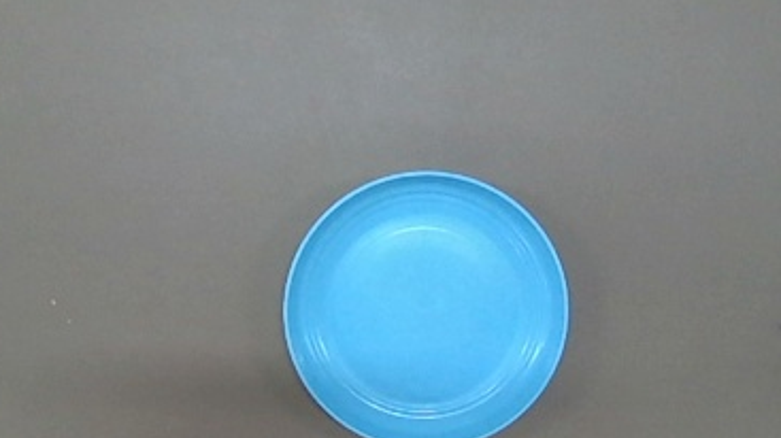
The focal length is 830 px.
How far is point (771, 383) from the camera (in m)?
0.594
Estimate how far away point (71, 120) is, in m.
0.597
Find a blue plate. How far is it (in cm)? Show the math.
Location: (424, 288)
Opposite edges: (284, 311), (567, 311)
Apparent span = 567 - 284 = 283 px
Physical span ≈ 19.6 cm
Distance from the camera = focal length · physical span / apparent span = 830 · 19.6 / 283 = 57.5 cm
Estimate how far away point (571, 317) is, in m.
0.595
